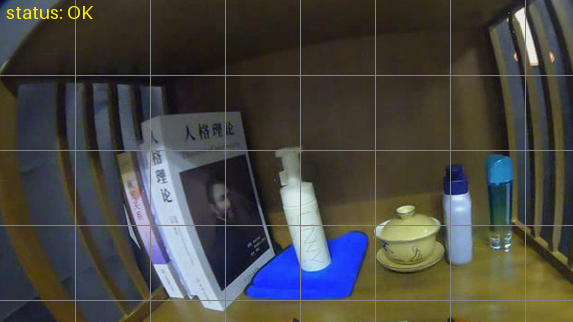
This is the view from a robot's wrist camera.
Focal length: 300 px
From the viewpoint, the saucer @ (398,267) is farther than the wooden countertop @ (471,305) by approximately 0.102 meters.
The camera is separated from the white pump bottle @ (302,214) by 0.369 meters.
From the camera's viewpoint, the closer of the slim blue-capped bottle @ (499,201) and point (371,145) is the slim blue-capped bottle @ (499,201).
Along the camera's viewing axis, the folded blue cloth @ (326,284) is 0.315 meters out.
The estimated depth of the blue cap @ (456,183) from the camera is 0.300 meters.
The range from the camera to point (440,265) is 0.318 meters.
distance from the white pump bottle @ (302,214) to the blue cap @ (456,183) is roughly 0.192 meters
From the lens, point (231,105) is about 0.497 meters away.
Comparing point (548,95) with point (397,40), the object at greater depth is point (397,40).
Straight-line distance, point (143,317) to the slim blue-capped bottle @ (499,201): 0.515 meters.
